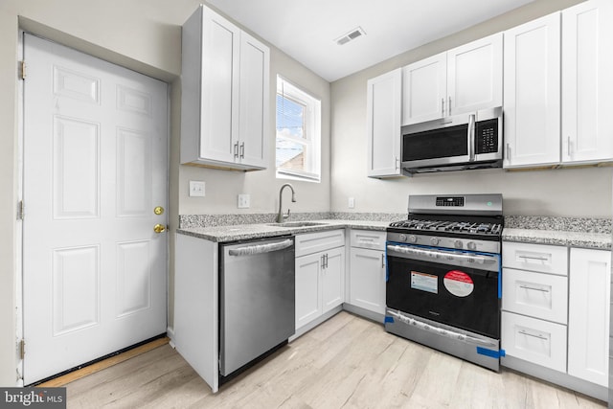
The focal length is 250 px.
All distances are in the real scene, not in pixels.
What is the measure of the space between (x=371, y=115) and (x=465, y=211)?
1.35 metres

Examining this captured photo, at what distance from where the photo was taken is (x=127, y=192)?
189cm

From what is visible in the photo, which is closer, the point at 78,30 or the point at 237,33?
the point at 78,30

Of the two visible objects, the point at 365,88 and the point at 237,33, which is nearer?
the point at 237,33

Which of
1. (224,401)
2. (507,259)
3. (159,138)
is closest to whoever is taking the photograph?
(224,401)

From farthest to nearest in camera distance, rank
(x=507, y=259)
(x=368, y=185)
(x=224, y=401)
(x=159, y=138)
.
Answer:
(x=368, y=185)
(x=159, y=138)
(x=507, y=259)
(x=224, y=401)

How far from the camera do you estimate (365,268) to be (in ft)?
8.05

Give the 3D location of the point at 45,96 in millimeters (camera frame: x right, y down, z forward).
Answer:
(-1600, -663, 1558)

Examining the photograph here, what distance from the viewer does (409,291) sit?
2080 millimetres

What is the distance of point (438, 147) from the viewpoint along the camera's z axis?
89.2 inches

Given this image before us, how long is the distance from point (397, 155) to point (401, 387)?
76.0 inches

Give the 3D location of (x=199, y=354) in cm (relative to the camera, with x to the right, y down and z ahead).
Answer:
(-69, 98, 165)

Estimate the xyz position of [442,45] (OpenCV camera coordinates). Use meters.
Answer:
(1.40, -1.63, 2.61)

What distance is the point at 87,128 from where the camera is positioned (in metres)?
1.71

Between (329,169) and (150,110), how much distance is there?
218 centimetres

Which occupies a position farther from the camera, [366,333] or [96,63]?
[366,333]

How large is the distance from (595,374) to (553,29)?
2.27 m

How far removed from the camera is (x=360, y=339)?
2127 mm

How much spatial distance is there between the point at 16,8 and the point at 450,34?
3.30 m

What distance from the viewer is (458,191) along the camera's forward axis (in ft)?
8.19

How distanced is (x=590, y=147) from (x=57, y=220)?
354 cm

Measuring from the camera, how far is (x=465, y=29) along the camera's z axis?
8.13ft

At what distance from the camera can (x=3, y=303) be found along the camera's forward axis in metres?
1.32
